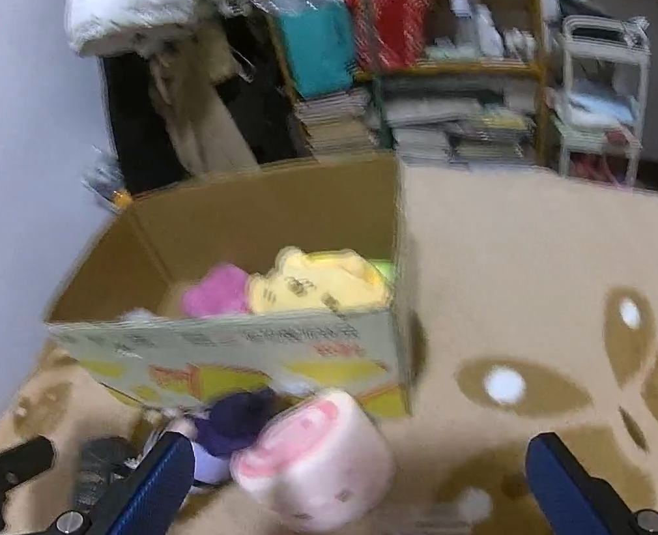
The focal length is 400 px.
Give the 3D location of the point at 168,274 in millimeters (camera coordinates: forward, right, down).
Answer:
(386, -163, 3)

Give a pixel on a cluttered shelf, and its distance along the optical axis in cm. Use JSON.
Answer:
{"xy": [406, 19], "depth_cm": 85.7}

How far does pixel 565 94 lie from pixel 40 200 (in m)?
1.427

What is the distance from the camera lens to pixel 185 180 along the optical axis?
3.741ft

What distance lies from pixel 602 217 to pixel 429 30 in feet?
2.839

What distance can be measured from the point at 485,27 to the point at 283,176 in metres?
0.938

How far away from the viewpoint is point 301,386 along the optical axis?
225 mm

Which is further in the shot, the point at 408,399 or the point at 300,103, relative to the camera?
the point at 300,103

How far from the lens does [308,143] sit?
1.168 m

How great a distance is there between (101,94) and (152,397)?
1.219 meters

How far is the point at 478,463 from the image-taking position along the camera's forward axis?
8.19 inches

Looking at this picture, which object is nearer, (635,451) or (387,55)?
(635,451)

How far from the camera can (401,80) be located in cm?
100.4

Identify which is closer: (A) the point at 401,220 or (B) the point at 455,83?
(A) the point at 401,220

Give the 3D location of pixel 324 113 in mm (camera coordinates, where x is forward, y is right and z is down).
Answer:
(1077, -17, -434)

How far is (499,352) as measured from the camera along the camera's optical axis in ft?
0.866

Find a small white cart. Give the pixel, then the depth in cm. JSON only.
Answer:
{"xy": [603, 83], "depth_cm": 82.8}

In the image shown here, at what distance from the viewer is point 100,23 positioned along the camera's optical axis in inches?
24.21

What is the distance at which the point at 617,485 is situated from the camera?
0.545ft

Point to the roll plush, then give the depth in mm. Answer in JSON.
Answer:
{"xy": [322, 470], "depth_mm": 180}
